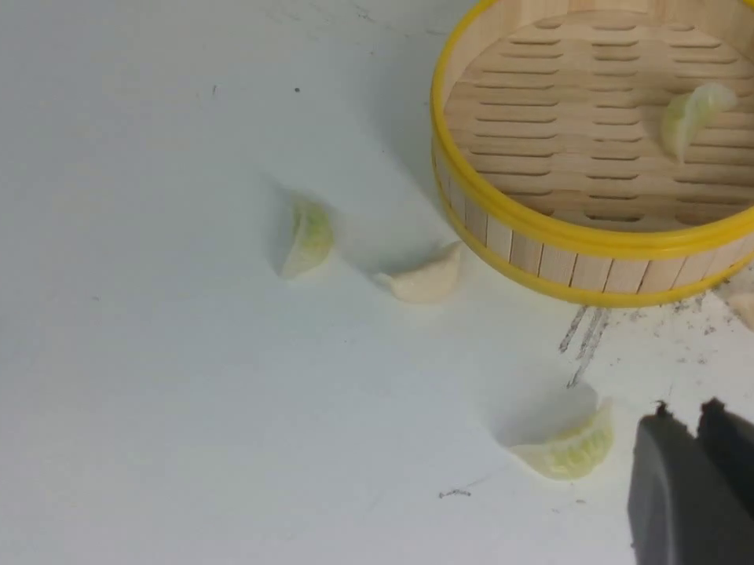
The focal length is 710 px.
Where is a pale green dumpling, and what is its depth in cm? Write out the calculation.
Pixel: (312, 228)
Edges: (294, 238), (332, 245)
Size in the image = √((332 − 294)² + (245 − 238)²) = 39 px
Physical size ≈ 2.5 cm
Depth = focal length × physical size / size in the image = 710 × 2.5 / 39 = 45.5 cm
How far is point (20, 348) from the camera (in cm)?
44.1
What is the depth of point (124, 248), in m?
0.472
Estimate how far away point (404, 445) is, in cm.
38.9
